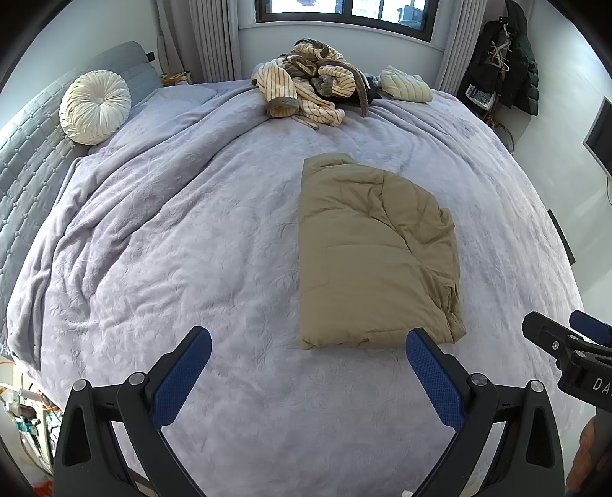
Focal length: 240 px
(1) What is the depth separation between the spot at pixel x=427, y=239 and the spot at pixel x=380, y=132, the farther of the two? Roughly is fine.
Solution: around 28 centimeters
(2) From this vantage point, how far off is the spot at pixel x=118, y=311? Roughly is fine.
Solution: around 38 centimeters
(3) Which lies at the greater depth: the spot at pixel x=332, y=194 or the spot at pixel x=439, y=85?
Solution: the spot at pixel x=439, y=85
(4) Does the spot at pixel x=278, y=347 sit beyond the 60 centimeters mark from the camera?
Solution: no
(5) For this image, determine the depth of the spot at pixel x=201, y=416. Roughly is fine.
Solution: around 30 centimeters
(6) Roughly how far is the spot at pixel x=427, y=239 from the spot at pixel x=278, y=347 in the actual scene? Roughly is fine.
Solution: around 34 centimeters
